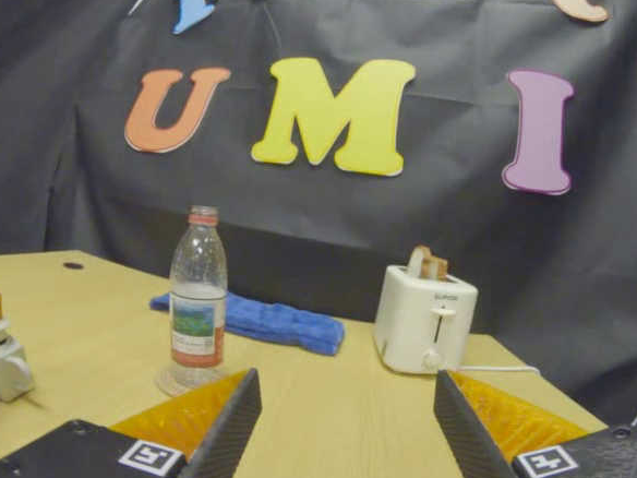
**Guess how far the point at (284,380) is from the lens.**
44.7 centimeters.

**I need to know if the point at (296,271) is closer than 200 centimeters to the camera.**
Yes.

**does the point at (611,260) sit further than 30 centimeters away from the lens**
Yes.

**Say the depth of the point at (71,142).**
105.4 centimeters.

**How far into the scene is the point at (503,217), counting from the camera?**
64.3 centimeters.

